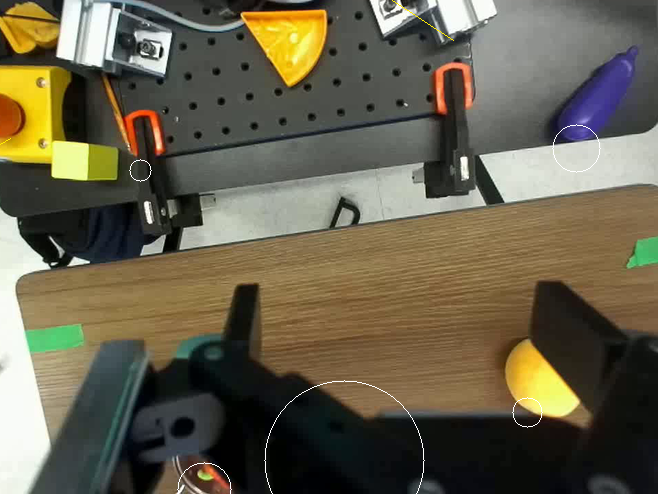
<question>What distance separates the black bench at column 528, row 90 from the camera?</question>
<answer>449 millimeters</answer>
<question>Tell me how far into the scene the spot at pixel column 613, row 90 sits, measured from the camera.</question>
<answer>420 millimeters</answer>
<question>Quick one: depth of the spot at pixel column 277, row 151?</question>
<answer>464 millimeters</answer>
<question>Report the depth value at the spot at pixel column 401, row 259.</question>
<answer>475 millimeters</answer>
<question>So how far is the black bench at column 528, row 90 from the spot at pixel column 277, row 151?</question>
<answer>229 millimeters</answer>
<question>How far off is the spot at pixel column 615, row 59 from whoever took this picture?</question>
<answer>425 millimeters</answer>
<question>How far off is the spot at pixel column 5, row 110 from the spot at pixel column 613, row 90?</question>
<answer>495 millimeters</answer>
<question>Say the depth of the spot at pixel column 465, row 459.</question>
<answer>85 millimeters</answer>
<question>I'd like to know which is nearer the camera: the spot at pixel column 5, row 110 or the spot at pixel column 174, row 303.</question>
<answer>the spot at pixel column 5, row 110</answer>
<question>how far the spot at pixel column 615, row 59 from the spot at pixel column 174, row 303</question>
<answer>447 millimeters</answer>
